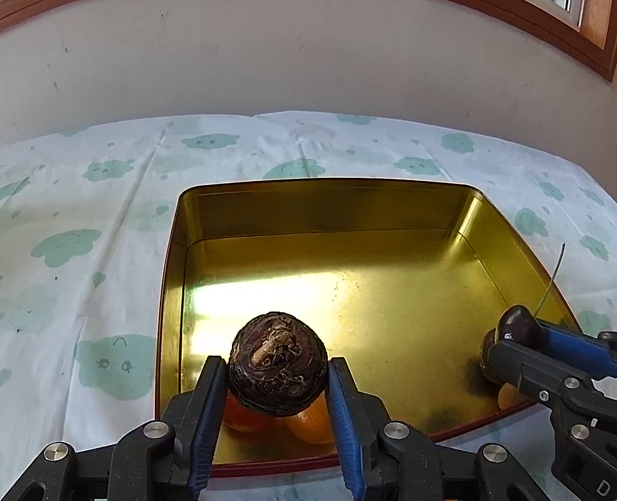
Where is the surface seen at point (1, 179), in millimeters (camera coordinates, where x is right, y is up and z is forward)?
(-405, 109, 309)

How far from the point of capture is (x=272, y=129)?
406mm

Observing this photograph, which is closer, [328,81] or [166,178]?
[166,178]

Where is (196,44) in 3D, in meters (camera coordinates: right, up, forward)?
(-0.174, 0.347, 0.465)

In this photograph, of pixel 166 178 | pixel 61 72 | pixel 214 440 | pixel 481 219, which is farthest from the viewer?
pixel 61 72

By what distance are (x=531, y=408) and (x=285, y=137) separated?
0.37 metres

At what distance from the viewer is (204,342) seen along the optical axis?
18.6cm

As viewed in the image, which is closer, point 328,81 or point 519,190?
point 519,190

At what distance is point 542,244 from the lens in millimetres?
301

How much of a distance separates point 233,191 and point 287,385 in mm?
154

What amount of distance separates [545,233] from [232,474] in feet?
1.25

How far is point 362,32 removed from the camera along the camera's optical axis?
0.48m

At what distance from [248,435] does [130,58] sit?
23.33 inches

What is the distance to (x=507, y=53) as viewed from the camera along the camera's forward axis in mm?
504

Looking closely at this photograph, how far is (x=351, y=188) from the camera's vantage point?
0.786 feet

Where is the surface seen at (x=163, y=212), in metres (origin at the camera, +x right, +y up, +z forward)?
(-0.124, 0.034, 0.273)

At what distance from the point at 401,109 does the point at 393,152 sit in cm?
23.9

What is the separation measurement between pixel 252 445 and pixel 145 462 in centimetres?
10.4

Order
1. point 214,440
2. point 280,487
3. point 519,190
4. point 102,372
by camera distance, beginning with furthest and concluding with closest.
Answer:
1. point 519,190
2. point 102,372
3. point 280,487
4. point 214,440

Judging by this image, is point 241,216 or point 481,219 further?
point 481,219

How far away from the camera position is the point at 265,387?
0.10 m

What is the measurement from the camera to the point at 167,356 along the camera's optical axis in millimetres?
138

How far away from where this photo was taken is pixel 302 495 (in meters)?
0.13
